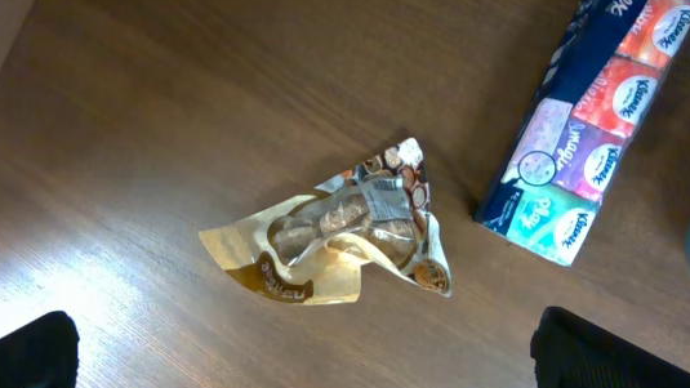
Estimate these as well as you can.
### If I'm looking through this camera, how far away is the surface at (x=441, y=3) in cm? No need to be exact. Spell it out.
Thirty-nine centimetres.

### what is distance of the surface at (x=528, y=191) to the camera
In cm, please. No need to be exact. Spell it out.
Thirty-three centimetres.

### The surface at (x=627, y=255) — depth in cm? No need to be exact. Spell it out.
Thirty-eight centimetres.

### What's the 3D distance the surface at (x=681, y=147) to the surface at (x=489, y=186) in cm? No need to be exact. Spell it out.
Seventeen centimetres.

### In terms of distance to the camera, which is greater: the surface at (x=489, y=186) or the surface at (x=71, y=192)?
The surface at (x=71, y=192).

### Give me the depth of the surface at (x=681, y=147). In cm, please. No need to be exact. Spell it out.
Thirty-seven centimetres.

